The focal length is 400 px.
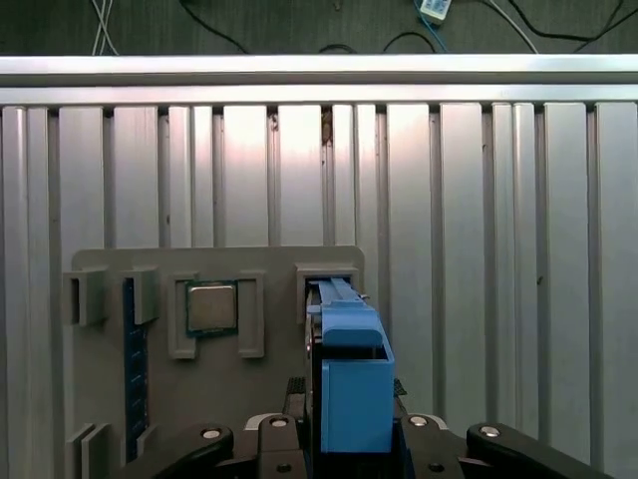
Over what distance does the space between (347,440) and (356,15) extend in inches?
49.35

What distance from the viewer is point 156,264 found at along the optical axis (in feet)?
0.914

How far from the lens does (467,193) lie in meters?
0.295

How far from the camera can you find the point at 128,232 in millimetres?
288

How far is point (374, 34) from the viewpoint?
1138mm

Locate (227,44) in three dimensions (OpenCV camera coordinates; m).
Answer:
(-0.255, -0.573, 1.128)

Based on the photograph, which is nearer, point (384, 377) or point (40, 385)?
point (384, 377)

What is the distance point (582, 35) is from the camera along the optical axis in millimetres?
1168

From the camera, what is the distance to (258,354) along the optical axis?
0.895ft

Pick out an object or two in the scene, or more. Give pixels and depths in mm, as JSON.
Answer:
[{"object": "processor chip", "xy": [210, 308], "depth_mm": 268}, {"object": "grey holder", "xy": [274, 269], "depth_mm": 281}, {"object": "disk", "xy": [355, 388], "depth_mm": 112}]

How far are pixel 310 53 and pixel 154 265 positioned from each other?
102.8 cm

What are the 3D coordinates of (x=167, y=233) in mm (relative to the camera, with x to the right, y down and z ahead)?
(-110, -8, 291)

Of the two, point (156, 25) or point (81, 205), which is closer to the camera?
point (81, 205)

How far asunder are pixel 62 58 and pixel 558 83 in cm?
37.2

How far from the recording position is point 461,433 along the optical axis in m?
0.292

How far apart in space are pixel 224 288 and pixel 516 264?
8.48 inches

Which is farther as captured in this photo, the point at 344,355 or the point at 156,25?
the point at 156,25

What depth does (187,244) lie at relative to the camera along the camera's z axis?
0.288m
